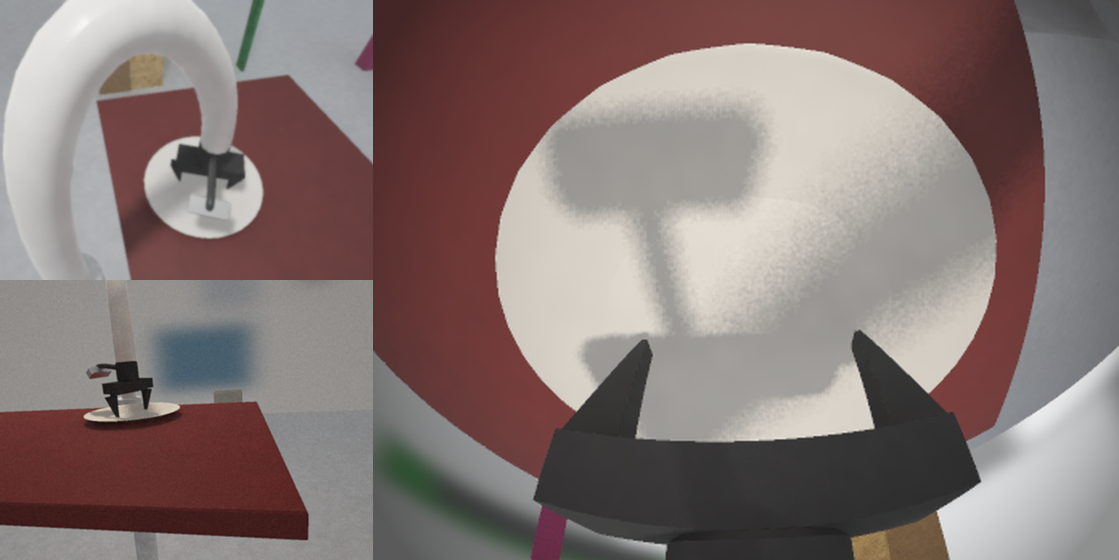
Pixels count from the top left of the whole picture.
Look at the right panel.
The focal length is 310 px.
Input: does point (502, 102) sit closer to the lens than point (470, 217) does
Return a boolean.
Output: true
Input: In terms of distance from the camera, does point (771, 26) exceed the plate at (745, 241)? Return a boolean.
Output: false
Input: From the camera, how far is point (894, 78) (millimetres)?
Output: roughly 90 mm
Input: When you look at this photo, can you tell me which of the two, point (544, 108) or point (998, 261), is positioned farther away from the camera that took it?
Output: point (998, 261)
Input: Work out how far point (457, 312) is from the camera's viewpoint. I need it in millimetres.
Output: roughly 146 mm
